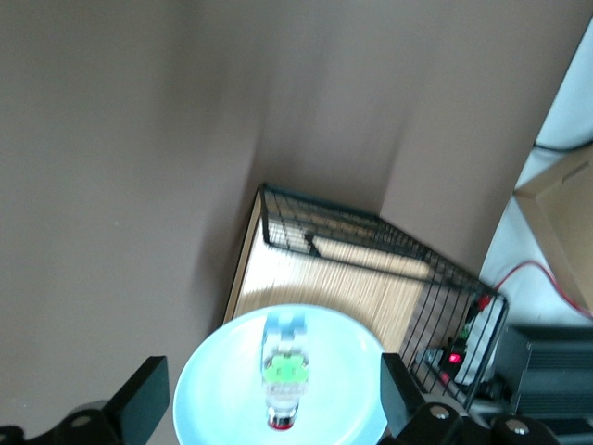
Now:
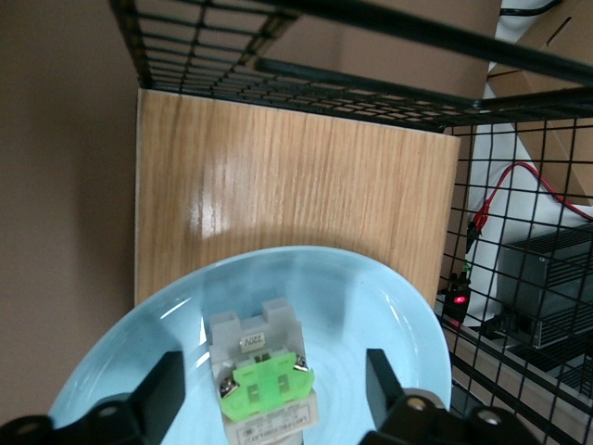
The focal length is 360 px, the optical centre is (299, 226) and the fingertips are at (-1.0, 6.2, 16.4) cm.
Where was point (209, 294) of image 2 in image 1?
[270, 319]
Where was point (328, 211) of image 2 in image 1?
[340, 291]
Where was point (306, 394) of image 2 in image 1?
[305, 380]
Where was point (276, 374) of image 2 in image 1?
[291, 366]
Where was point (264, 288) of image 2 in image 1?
[297, 322]
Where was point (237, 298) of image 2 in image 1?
[282, 324]
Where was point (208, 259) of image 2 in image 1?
[272, 303]
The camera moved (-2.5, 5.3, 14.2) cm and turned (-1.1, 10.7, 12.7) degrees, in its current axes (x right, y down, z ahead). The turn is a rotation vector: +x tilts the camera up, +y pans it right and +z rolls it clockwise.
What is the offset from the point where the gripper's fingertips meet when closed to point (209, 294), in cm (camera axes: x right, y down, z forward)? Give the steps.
In image 1: (270, 319)
Lens distortion: small
Without the rotation = (270, 319) rotated by (1.1, -10.7, -12.7) degrees = (223, 326)
Shift in y = 326 - 294 = 32 px
Pixels from centre = 326 - 226 = 100 px
Depth = (focal length * move down - pixels from centre * move ahead) / shift = (360 * 5.3 - 100 * 14.2) / 32 = (1908 - 1420) / 32 = 488 / 32 = 15.2 cm
Right of the camera = (x - centre x) * depth / focal length = (209 - 299) * 15.2 / 360 = -3.8 cm
Down from the camera = (y - centre y) * depth / focal length = (294 - 226) * 15.2 / 360 = 2.9 cm
Offset = (right, down, depth) - fingertips = (-3.8, 2.9, 15.2) - (-1.0, 6.2, 16.4) = (-2.8, -3.3, -1.2) cm
Between the fingers? no
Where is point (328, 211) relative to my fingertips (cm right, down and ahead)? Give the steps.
In image 1: (340, 291)
Lens distortion: small
Without the rotation = (340, 291) rotated by (1.1, -10.7, -12.7) degrees = (285, 280)
Shift in y = 280 - 211 = 69 px
Pixels from centre = 280 - 226 = 54 px
Depth = (focal length * move down - pixels from centre * move ahead) / shift = (360 * 5.3 - 54 * 14.2) / 69 = (1908 - 766.8) / 69 = 1141.2 / 69 = 16.5 cm
Right of the camera = (x - centre x) * depth / focal length = (328 - 299) * 16.5 / 360 = 1.3 cm
Down from the camera = (y - centre y) * depth / focal length = (211 - 226) * 16.5 / 360 = -0.7 cm
Offset = (right, down, depth) - fingertips = (1.3, -0.7, 16.5) - (-1.0, 6.2, 16.4) = (2.3, -6.9, 0.1) cm
Between the fingers? no
